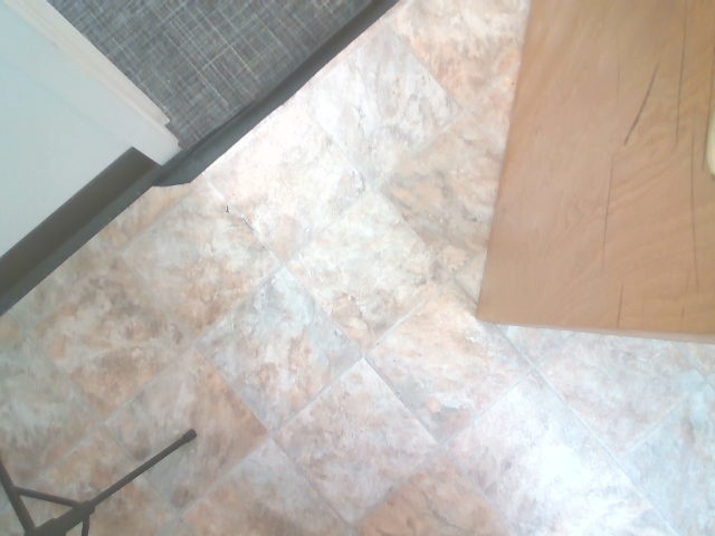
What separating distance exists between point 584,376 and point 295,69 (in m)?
0.699

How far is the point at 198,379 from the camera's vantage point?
3.666ft

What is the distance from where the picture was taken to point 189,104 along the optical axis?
1.136m

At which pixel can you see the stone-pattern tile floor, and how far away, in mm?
[335,335], 1117 mm

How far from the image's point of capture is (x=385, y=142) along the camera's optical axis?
1.130 metres

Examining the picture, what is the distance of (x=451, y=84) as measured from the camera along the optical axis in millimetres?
1133

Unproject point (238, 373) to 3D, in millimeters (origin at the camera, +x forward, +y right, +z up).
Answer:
(1116, -195, -171)

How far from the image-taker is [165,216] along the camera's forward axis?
1.129 metres

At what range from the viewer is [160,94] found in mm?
1137

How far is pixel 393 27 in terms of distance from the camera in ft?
3.734

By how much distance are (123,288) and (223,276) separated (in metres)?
0.167

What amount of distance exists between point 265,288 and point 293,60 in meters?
0.384

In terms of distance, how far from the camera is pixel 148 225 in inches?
44.47

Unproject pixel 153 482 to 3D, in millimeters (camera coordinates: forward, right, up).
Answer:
(1113, -332, -349)

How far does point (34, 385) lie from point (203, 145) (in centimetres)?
48.6
